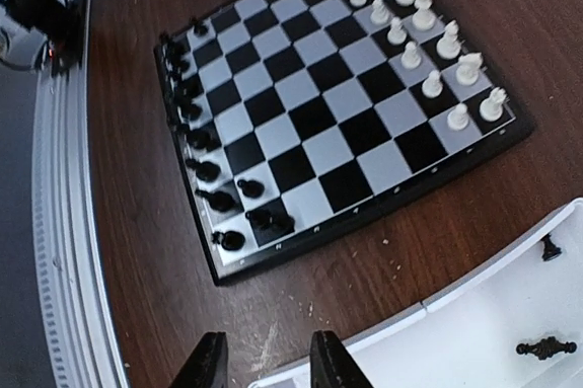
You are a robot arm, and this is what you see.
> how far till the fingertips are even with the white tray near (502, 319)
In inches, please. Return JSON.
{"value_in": 2.6}
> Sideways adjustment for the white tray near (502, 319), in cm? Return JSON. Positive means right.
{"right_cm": 16.8}
